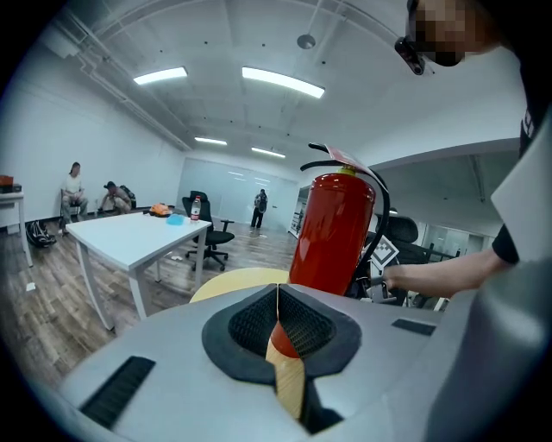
ok so the extinguisher at pixel (332, 229) and the spot at (227, 289), which one is further away from the camera in this shot
Answer:
The spot at (227, 289) is the more distant one.
distance from camera to the spot at (265, 117)?
Answer:
Roughly 3.6 m.
Find the distance between the spot at (326, 157) and the camera.
Answer:
It's about 3.8 m away.
For this image, determine the depth of the spot at (245, 107).
Answer:
The spot at (245, 107) sits about 3.2 m away.
Measure the spot at (327, 156) to the extinguisher at pixel (332, 229), straight line.
Answer:
I get 4.4 m.
